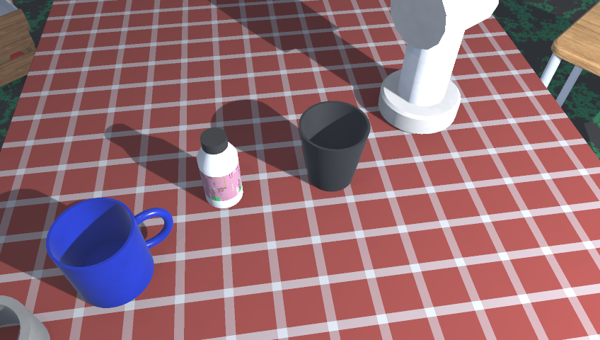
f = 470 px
How far is the spot at pixel (413, 76) located from the cup near (332, 134) (mm)? A rough figure will do. Just the number. Answer: 137
Compute the depth of the mug near (98, 241) in camera coordinates. Use mm. A rough figure will do. Just the number. Answer: 545
Now determine: the cup near (332, 134) or the spot at pixel (117, 259), which is farther from the camera? Answer: cup near (332, 134)
Depth estimate for the spot at pixel (414, 34), please. Use mm. A rough figure will do. Just the number. Answer: 578
